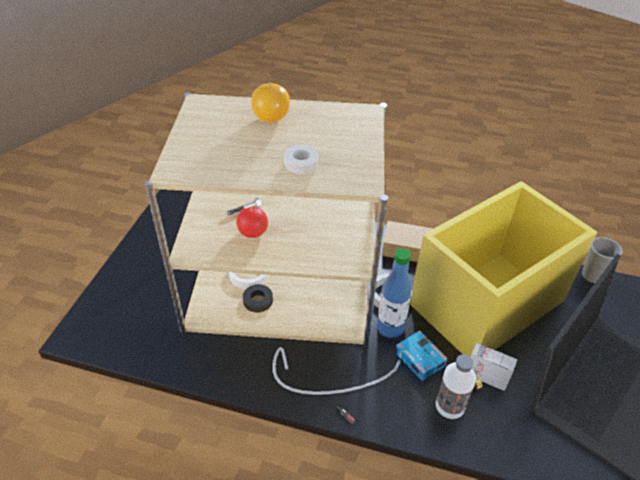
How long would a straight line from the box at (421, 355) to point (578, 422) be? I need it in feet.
1.0 ft

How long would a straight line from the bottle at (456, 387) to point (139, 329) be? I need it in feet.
2.2 ft

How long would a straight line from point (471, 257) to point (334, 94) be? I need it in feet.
7.0 ft

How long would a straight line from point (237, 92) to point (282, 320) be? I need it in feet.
7.5 ft

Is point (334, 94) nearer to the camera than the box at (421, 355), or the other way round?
the box at (421, 355)

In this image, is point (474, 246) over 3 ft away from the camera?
yes

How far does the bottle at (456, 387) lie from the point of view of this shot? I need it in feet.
3.5 ft

